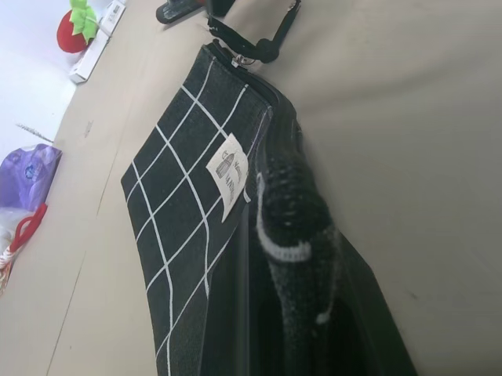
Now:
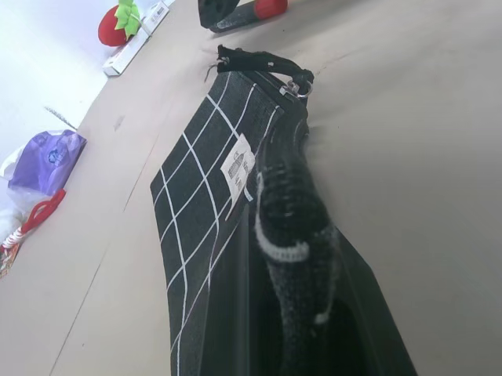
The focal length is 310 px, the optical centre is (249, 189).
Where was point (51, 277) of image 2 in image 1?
[41, 290]
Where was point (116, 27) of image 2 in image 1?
[73, 33]
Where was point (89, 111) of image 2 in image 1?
[62, 122]
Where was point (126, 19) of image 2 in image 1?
[82, 22]
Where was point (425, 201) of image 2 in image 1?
[346, 159]
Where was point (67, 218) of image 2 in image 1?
[51, 230]
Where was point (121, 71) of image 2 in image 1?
[86, 77]
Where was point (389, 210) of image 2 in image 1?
[316, 173]
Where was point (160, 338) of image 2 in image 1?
[134, 329]
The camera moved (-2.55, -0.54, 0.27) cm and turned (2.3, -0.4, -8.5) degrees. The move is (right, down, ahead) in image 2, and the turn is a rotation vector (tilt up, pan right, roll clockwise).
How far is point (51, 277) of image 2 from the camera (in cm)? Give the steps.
Same point in image 1: (41, 290)
Lens distortion: small
With the camera's turn undone = (41, 290) rotated by (-2.3, 0.4, 8.5) degrees = (28, 271)
Shift in x = 28 - 51 = -23 px
Pixels from centre = 28 - 249 = -221 px
Depth = (focal length * move right - pixels from centre * move ahead) / shift = (310 * (-2.55) - (-221) * 0.27) / (-23) = (-790.5 - (-59.67)) / (-23) = -730.83 / (-23) = 31.8 cm
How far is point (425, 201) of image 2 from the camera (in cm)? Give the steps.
Same point in image 1: (346, 159)
Lens distortion: small
With the camera's turn undone = (346, 159) rotated by (-2.3, 0.4, 8.5) degrees = (351, 186)
Shift in x = 351 - 425 = -74 px
Pixels from centre = 351 - 249 = 102 px
Depth = (focal length * move right - pixels from centre * move ahead) / shift = (310 * (-2.55) - 102 * 0.27) / (-74) = (-790.5 - 27.54) / (-74) = -818.04 / (-74) = 11.1 cm
